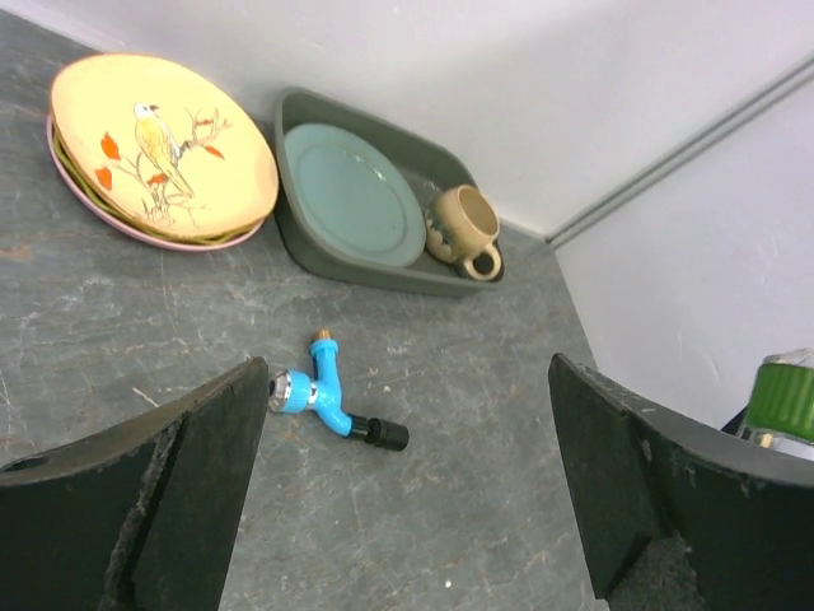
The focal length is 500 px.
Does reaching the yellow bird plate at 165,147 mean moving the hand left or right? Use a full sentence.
The side of the gripper that the yellow bird plate at 165,147 is on is the left.

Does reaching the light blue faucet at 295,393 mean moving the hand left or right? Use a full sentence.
The side of the gripper that the light blue faucet at 295,393 is on is the left.

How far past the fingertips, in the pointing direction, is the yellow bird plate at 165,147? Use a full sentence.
Looking down the gripper's axis, the fingertips are behind the yellow bird plate at 165,147 by 33.9 cm.

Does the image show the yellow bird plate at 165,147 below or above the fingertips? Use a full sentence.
The yellow bird plate at 165,147 appears above the fingertips in the image.

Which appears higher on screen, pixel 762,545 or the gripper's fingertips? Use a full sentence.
The gripper's fingertips are higher in the image.

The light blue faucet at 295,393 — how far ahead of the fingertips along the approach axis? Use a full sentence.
Only counting the approach direction, the light blue faucet at 295,393 is forward of the fingertip plane by 13.9 cm.

